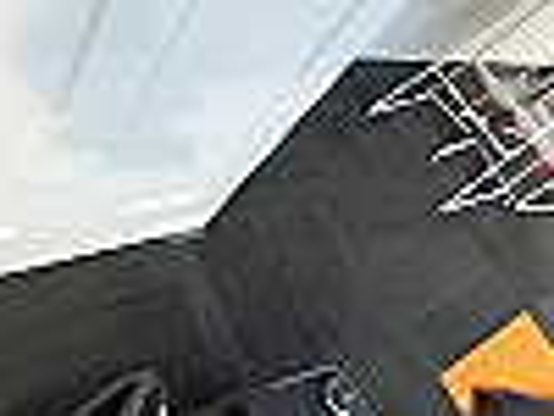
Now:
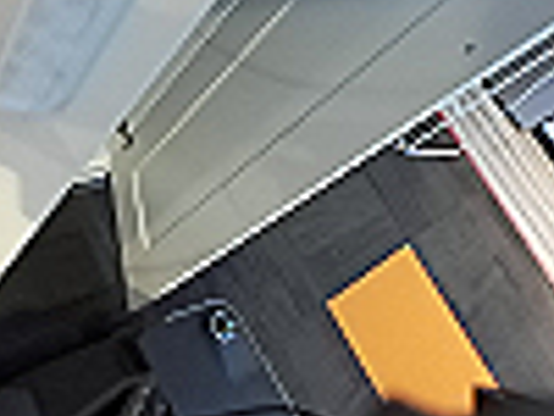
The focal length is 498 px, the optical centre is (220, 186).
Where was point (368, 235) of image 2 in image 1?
[480, 300]
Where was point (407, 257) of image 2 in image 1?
[526, 327]
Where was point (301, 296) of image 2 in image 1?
[411, 367]
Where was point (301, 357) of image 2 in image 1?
out of view
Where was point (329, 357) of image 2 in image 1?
out of view
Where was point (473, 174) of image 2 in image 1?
out of view
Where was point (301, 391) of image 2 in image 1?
out of view
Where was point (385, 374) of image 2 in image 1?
out of view
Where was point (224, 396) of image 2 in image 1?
out of view
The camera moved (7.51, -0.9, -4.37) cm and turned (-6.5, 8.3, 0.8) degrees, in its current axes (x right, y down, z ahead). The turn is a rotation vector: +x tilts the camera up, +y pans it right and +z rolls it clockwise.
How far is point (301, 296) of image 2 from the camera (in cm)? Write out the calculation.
Match in image 1: (411, 367)
Lens distortion: small
Without the rotation = (411, 367) rotated by (6.5, -8.3, -0.8) degrees = (329, 297)
Parallax in x = 329 - 301 = 28 px
Pixels from centre = 329 - 220 = 109 px
Depth = (focal length * move right - pixels from centre * move ahead) / parallax = (498 * 7.51 - 109 * (-4.37)) / 28 = (3739.98 - (-476.33)) / 28 = 4216.31 / 28 = 150.6 cm
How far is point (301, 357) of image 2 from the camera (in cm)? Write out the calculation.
Match in image 1: out of view, so can't triangulate
Estimated depth ~ 139.1 cm
